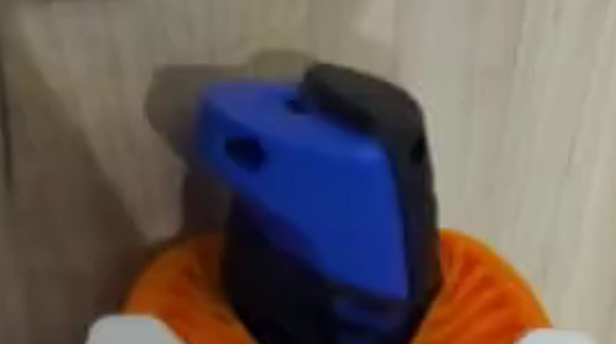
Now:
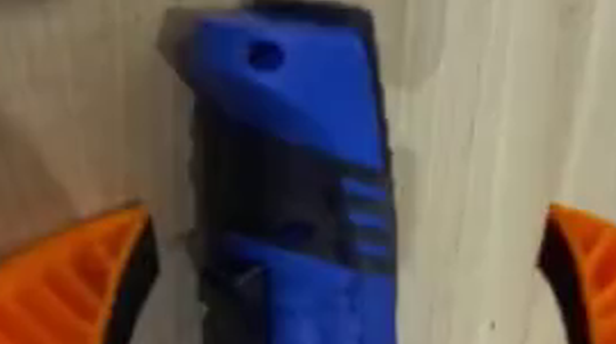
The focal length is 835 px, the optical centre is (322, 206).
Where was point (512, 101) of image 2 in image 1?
[613, 129]
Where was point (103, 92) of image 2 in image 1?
hidden
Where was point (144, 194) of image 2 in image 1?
hidden
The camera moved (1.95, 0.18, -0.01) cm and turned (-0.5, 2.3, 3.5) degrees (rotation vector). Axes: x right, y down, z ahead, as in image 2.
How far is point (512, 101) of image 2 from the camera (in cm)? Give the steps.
Match in image 1: (613, 129)
Lens distortion: small
Without the rotation = (613, 129) rotated by (0.5, -2.3, -3.5) degrees = (571, 106)
Parallax in x = 571 − 512 = 59 px
Pixels from centre = 571 − 322 = 249 px
Depth = (focal length × move right − pixels from centre × move ahead) / parallax = (835 × 1.95 − 249 × (-0.01)) / 59 = (1628.25 − (-2.49)) / 59 = 1630.74 / 59 = 27.6 cm
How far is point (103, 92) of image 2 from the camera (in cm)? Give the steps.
Match in image 1: hidden, so can't triangulate
Depth by eye ≈ 18.1 cm
